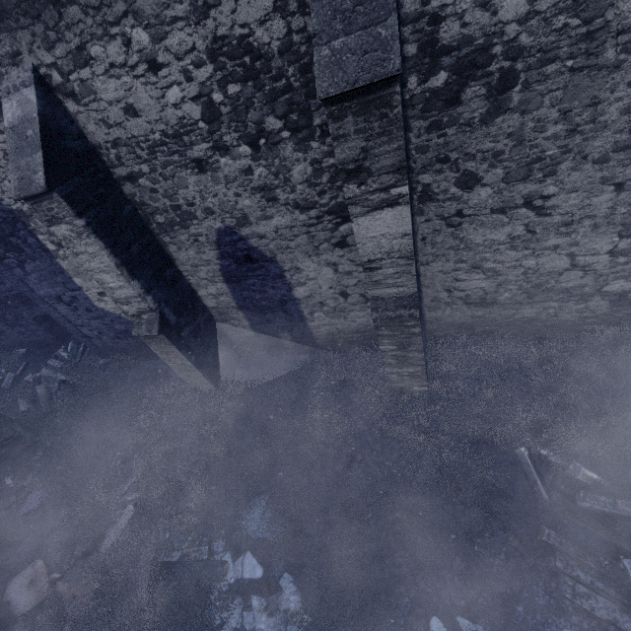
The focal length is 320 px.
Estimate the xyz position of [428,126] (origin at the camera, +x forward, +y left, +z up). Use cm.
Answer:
(360, -129, 216)

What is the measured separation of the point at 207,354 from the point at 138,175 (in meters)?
3.50

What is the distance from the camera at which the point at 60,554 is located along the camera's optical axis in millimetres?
5152

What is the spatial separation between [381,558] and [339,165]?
4.84 m

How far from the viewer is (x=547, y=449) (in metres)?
4.34

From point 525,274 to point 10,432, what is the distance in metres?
10.4

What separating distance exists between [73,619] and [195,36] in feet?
26.0

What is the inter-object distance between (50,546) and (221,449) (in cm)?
306

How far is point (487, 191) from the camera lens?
157 inches

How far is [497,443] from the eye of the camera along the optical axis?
4.73 m

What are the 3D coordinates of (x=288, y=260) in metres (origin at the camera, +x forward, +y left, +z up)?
(5.36, 0.46, 0.93)

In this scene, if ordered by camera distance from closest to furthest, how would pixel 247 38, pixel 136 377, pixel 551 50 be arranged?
pixel 551 50 → pixel 247 38 → pixel 136 377

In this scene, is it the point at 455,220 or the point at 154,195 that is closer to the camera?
the point at 455,220

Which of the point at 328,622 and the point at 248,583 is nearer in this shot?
the point at 328,622

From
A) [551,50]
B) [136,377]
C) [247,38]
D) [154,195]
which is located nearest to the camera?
[551,50]

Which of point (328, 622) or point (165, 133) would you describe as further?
point (165, 133)

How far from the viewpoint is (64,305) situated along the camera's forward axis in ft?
25.0

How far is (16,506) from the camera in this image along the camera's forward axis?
21.1 ft

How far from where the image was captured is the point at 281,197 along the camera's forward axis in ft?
15.0

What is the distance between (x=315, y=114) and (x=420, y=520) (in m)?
5.31

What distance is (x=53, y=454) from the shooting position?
22.8 ft

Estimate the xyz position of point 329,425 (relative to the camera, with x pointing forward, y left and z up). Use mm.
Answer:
(5531, -251, -1927)

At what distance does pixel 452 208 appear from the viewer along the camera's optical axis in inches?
166
